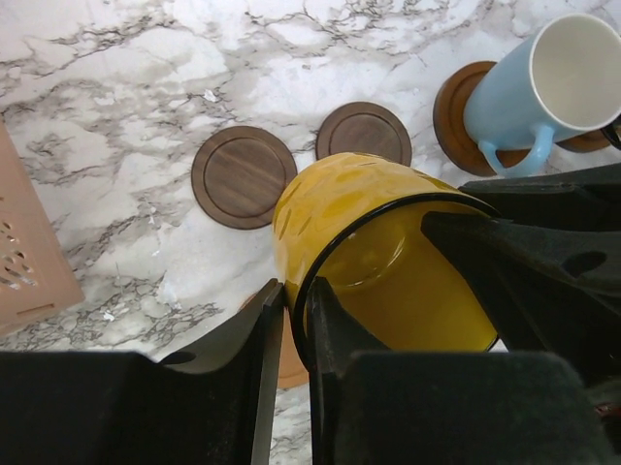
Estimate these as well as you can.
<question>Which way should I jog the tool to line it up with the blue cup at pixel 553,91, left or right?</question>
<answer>right</answer>
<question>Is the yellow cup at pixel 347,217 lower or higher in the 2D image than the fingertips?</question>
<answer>higher</answer>
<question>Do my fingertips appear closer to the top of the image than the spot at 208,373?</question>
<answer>yes</answer>
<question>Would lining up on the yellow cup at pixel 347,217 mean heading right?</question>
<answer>yes</answer>
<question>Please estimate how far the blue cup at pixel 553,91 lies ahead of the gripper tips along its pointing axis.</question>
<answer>220 millimeters</answer>
